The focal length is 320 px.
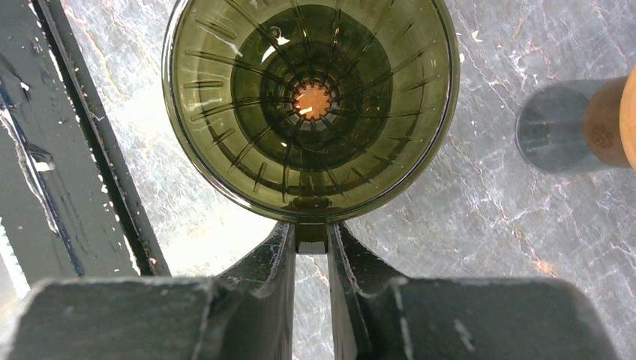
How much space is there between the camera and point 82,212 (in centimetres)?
32.8

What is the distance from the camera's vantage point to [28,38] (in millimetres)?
314

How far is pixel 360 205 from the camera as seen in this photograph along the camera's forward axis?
0.395 ft

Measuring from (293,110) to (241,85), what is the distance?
3.7 cm

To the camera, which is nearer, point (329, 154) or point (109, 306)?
point (109, 306)

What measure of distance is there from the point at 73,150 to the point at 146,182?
0.262 ft

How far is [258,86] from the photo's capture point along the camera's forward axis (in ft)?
0.525

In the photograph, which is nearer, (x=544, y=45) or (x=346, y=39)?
(x=346, y=39)

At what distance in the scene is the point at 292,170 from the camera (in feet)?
0.493

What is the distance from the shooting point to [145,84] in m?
0.319

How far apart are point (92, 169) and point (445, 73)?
34.5 cm

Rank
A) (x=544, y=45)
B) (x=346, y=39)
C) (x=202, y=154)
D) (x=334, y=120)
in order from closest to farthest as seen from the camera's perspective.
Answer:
(x=202, y=154) < (x=346, y=39) < (x=334, y=120) < (x=544, y=45)

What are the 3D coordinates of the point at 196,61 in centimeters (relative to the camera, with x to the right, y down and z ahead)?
(-4.6, -4.6, 12.2)

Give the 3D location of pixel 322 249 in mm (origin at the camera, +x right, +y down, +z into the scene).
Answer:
(2, 28, 130)

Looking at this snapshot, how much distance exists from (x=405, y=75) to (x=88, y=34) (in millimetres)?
333

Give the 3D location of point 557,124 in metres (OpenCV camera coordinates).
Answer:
(0.237, -0.056, 0.315)

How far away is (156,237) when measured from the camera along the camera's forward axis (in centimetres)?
33.3

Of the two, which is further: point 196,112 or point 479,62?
point 479,62

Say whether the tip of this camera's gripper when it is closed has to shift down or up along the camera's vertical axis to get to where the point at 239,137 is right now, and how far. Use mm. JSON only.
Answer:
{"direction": "up", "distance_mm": 37}

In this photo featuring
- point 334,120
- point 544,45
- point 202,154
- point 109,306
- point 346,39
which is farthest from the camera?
point 544,45

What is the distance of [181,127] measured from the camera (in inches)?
4.51

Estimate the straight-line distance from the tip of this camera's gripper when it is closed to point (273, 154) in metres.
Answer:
0.036

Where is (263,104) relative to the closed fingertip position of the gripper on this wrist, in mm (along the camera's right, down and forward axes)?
(-25, -56, 15)

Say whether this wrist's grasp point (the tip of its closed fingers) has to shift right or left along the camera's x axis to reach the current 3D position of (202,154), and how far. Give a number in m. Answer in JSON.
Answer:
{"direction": "left", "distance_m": 0.040}

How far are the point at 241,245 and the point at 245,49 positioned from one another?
0.758 ft

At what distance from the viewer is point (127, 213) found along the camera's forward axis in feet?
1.090

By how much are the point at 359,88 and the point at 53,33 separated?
1.102ft
